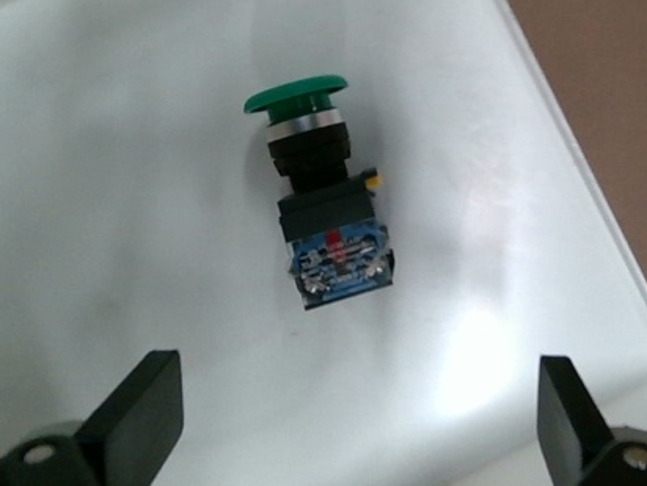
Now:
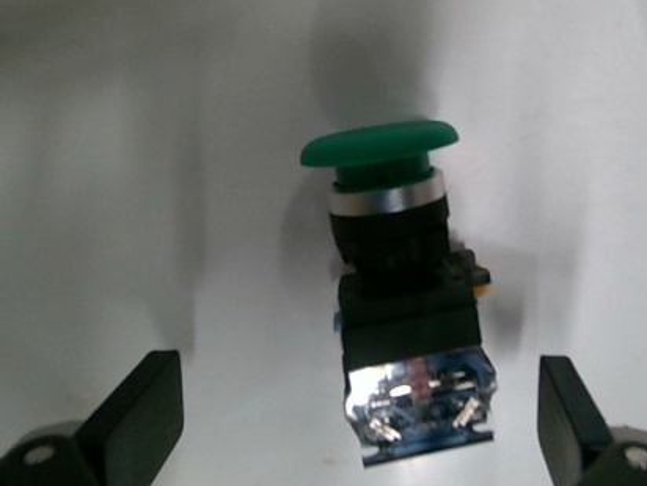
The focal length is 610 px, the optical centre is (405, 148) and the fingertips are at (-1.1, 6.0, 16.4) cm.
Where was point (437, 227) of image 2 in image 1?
[336, 140]
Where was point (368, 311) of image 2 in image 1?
[296, 202]
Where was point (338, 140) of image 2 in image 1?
[266, 93]
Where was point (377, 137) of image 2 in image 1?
[290, 87]
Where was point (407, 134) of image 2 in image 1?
[311, 81]
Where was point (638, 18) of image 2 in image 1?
out of view
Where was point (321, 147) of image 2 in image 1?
[255, 98]
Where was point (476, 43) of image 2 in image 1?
[364, 26]
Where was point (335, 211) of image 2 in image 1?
[269, 140]
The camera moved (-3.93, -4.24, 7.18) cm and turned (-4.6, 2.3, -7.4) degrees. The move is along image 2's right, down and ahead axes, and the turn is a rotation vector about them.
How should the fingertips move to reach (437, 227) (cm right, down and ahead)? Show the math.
Same point in image 1: (336, 140)
Lens distortion: small
Corrected for the turn = (336, 140) rotated by (4.6, -2.3, 7.4) degrees = (316, 80)
Parallax in y = 80 - 227 = -147 px
Pixels from centre = 80 - 148 = -68 px
Depth = (focal length × move down - pixels from centre × move ahead) / parallax = (610 × (-4.24) - (-68) × 7.18) / (-147) = (-2586.4 - (-488.24)) / (-147) = -2098.16 / (-147) = 14.3 cm
Right of the camera = (x - centre x) × depth / focal length = (437 - 405) × 14.3 / 610 = 0.8 cm
Down from the camera = (y - centre y) × depth / focal length = (227 - 148) × 14.3 / 610 = 1.9 cm
Offset = (right, down, depth) - fingertips = (0.8, 1.9, 14.3) - (-1.1, 6.0, 16.4) = (1.9, -4.1, -2.1) cm
Between the fingers? no
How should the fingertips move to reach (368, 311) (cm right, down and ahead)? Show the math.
Same point in image 1: (296, 202)
Lens distortion: small
Corrected for the turn = (296, 202) rotated by (4.6, -2.3, 7.4) degrees = (268, 137)
Parallax in y = 137 - 311 = -174 px
Pixels from centre = 137 - 148 = -11 px
Depth = (focal length × move down - pixels from centre × move ahead) / parallax = (610 × (-4.24) - (-11) × 7.18) / (-174) = (-2586.4 - (-78.98)) / (-174) = -2507.42 / (-174) = 14.4 cm
Right of the camera = (x - centre x) × depth / focal length = (368 - 405) × 14.4 / 610 = -0.9 cm
Down from the camera = (y - centre y) × depth / focal length = (311 - 148) × 14.4 / 610 = 3.8 cm
Offset = (right, down, depth) - fingertips = (-0.9, 3.8, 14.4) - (-1.1, 6.0, 16.4) = (0.2, -2.2, -2.0) cm
Between the fingers? no
